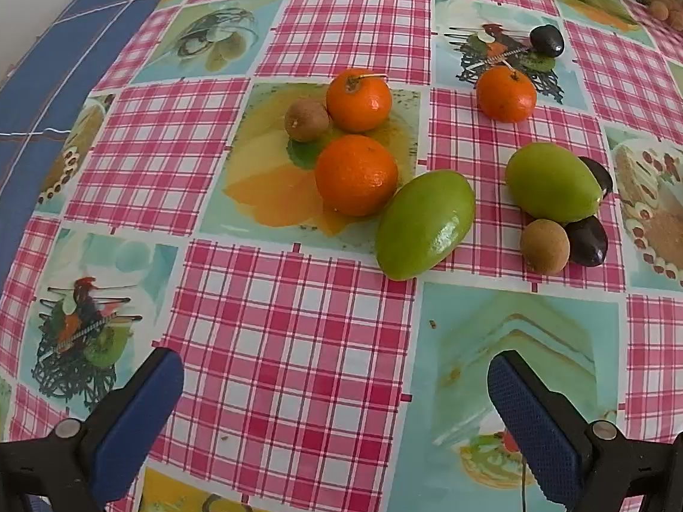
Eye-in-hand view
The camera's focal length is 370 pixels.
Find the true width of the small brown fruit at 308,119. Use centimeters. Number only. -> 2.5
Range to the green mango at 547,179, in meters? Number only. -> 0.153
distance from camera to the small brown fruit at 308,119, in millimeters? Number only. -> 196
